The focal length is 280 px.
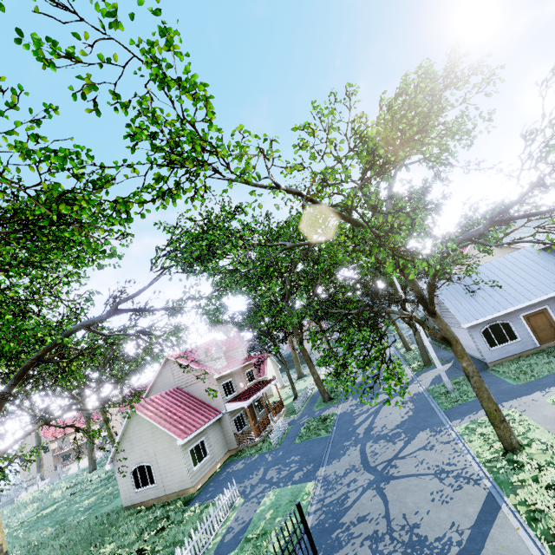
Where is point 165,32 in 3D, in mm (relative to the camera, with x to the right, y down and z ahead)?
(-1869, -4076, 4617)

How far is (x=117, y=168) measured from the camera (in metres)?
5.09

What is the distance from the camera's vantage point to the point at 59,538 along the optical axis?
61.6 feet

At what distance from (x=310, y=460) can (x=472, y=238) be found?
15072 mm

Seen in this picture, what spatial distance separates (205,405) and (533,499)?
2074 centimetres

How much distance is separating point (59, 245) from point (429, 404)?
22725 millimetres

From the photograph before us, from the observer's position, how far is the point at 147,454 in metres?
19.3

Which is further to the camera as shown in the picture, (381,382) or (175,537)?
(381,382)

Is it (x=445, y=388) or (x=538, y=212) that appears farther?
(x=445, y=388)

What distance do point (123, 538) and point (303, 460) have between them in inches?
408

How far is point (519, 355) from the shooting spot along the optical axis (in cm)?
1858

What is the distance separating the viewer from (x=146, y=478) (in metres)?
19.2

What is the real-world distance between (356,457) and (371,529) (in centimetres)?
534

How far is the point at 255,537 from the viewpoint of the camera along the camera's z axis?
11469mm

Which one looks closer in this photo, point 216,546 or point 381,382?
point 216,546

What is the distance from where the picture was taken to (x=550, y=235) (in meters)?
19.9

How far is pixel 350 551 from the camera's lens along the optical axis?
29.2 ft

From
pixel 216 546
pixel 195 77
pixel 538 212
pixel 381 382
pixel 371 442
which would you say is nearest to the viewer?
pixel 195 77

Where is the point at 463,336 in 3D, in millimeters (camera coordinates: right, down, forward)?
(14841, 4739, 22141)

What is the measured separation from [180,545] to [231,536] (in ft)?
9.23

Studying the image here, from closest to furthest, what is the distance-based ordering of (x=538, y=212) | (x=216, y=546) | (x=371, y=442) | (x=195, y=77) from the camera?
1. (x=195, y=77)
2. (x=538, y=212)
3. (x=216, y=546)
4. (x=371, y=442)

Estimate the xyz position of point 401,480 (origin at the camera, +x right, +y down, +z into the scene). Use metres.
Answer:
(5.05, 8.32, 11.35)

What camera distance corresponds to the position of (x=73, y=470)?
159ft
